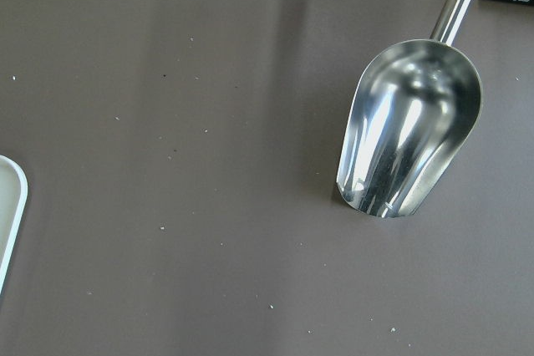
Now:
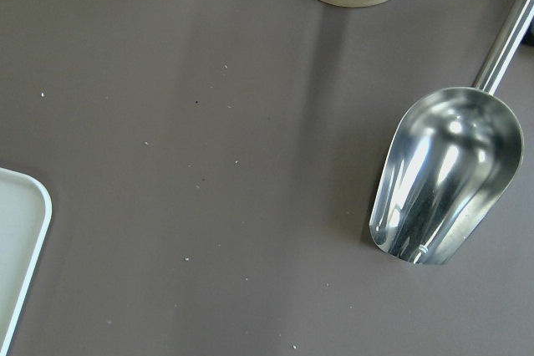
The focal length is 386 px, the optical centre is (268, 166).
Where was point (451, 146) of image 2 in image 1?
[414, 101]
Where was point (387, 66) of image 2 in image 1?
[350, 29]
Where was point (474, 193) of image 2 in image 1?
[438, 145]
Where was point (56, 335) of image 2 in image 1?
[38, 310]
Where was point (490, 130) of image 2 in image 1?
[450, 81]
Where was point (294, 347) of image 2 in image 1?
[271, 307]
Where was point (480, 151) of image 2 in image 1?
[443, 103]
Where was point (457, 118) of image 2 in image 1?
[418, 72]
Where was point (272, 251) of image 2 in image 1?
[245, 215]
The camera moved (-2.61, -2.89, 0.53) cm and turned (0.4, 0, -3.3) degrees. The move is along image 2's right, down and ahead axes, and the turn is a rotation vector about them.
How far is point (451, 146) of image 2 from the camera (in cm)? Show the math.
Same point in image 1: (414, 101)
Lens distortion: small
Corrected for the turn = (414, 101) rotated by (-0.4, 0, 3.3) degrees = (417, 112)
Shift in x = 417 - 451 = -34 px
Pixels from centre = 417 - 268 = 149 px
Depth = (focal length · move right - pixels from centre · move ahead) / shift = (386 · (-2.61) - 149 · 0.53) / (-34) = (-1007.46 - 78.97) / (-34) = -1086.43 / (-34) = 32.0 cm
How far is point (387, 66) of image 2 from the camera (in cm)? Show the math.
Same point in image 1: (350, 29)
Lens distortion: small
Corrected for the turn = (350, 29) rotated by (-0.4, 0, 3.3) degrees = (357, 37)
Shift in x = 357 - 387 = -30 px
Pixels from centre = 357 - 268 = 89 px
Depth = (focal length · move right - pixels from centre · move ahead) / shift = (386 · (-2.61) - 89 · 0.53) / (-30) = (-1007.46 - 47.17) / (-30) = -1054.63 / (-30) = 35.2 cm
